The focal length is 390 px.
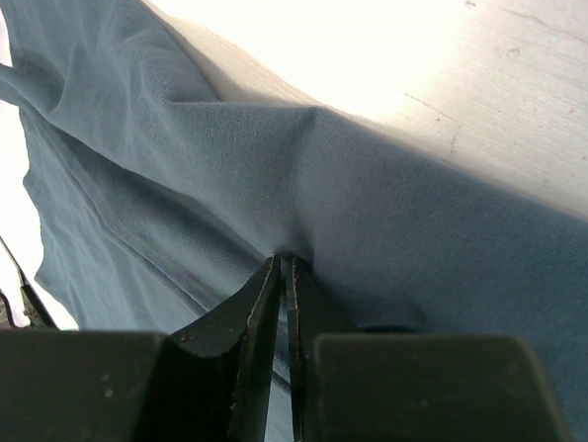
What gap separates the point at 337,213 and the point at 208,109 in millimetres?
60

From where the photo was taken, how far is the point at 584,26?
0.07 metres

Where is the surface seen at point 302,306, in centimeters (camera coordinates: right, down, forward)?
(0.2, 2.1, 9.4)

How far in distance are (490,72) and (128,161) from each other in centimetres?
16.7

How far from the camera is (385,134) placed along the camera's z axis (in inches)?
4.21

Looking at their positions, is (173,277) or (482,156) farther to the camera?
(173,277)

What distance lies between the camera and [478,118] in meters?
0.09

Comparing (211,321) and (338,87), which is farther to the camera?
(338,87)

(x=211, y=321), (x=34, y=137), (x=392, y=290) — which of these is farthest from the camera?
(x=34, y=137)

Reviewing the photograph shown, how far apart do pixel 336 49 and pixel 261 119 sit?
3.1 centimetres

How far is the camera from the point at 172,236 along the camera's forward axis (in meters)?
0.18

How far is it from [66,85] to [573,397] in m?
0.26

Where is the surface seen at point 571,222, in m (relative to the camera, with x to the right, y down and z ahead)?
(0.058, 0.000, 0.079)

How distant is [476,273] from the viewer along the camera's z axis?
0.309ft

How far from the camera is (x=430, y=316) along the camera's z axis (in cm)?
10.7

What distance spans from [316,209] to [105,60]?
0.450ft

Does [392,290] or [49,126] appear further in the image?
[49,126]

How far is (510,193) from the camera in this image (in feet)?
0.29

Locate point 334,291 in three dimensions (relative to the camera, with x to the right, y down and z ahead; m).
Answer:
(0.013, 0.023, 0.127)

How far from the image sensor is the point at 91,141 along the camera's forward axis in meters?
0.21

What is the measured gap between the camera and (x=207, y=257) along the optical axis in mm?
169

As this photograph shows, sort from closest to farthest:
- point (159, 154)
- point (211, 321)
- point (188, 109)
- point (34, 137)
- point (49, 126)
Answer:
point (211, 321) < point (188, 109) < point (159, 154) < point (49, 126) < point (34, 137)
